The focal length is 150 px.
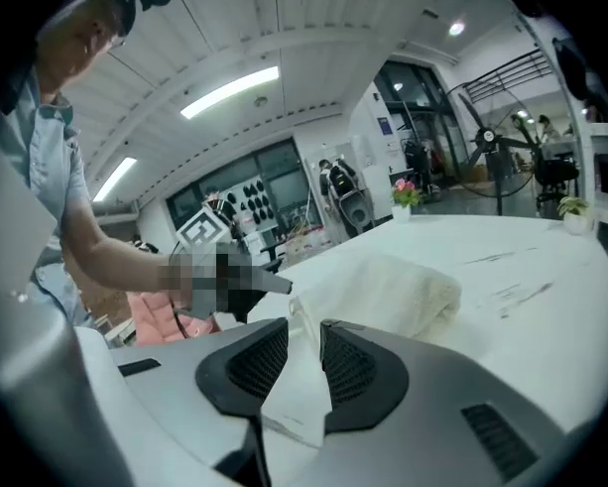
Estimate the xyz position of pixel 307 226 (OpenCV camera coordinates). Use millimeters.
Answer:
(87, -372, 3290)

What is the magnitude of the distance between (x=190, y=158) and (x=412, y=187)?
3.856 m

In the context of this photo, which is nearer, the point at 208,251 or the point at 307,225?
the point at 208,251

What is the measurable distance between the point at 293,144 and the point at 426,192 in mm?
3421

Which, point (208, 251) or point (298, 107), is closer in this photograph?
point (208, 251)

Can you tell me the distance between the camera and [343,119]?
265.9cm

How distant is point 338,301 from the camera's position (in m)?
0.249

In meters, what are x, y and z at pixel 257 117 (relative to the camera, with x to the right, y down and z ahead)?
(-0.876, -2.379, 2.289)

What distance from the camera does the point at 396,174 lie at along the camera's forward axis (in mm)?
2692

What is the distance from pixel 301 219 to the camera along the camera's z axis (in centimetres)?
336.2

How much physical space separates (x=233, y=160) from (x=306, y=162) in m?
1.750

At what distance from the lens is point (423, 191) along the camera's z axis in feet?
9.909

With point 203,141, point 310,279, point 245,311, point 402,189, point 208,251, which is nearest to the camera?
point 208,251

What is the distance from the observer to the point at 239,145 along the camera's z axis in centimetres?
269.4

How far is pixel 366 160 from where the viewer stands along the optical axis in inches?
102.05

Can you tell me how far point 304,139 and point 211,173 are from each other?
2251mm

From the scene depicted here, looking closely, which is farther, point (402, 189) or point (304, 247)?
point (304, 247)

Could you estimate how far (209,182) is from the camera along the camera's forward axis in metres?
3.089

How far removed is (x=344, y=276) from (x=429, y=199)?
12.272 feet

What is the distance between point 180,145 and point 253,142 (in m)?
1.435

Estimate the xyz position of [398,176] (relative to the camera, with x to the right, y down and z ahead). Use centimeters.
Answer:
(199.7, -144.5, 273.5)

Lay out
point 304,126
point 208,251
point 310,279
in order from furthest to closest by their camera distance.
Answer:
1. point 304,126
2. point 310,279
3. point 208,251

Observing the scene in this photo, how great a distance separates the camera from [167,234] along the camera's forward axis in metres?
2.950
